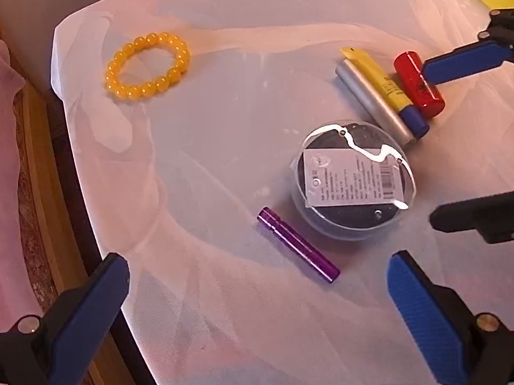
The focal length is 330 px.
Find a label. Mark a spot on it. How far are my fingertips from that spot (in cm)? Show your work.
Where the fingertips would meet: pixel (256, 251), depth ≈ 13.1 cm
Label: pixel (338, 176), depth ≈ 18.5 cm
Forward = object depth - fingertip depth = 18.5 - 13.1 = 5.4 cm
Right of the fingertips ≈ 4.7 cm
Down from the fingertips ≈ -2.9 cm
Total distance = √(forward² + right² + down²) = √(5.4² + 4.7² + (-2.9)²) = 7.7 cm
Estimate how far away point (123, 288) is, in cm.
10.3
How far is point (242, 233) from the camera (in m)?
0.19
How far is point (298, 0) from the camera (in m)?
0.30
